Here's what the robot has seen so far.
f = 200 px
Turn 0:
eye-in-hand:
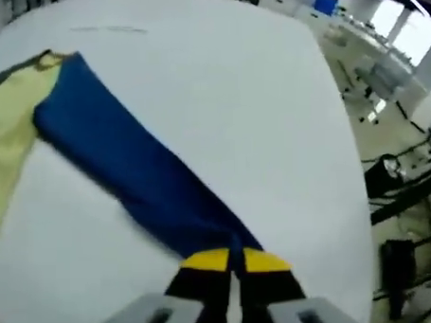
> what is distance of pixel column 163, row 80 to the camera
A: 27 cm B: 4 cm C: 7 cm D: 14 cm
A: 27 cm
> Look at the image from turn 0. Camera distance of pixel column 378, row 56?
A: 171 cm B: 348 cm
A: 171 cm
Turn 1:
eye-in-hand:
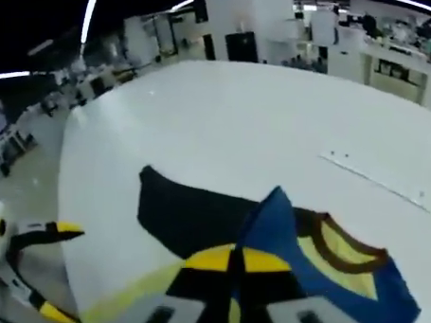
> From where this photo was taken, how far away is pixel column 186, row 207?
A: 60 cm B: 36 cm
B: 36 cm
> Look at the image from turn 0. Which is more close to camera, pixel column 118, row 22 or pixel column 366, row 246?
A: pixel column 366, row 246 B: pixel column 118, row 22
A: pixel column 366, row 246
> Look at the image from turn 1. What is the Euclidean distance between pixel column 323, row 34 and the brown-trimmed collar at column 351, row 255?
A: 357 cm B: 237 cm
B: 237 cm
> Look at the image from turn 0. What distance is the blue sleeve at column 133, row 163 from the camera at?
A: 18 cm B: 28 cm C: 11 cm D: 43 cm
A: 18 cm
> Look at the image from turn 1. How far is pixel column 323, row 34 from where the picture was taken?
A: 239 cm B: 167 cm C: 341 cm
B: 167 cm
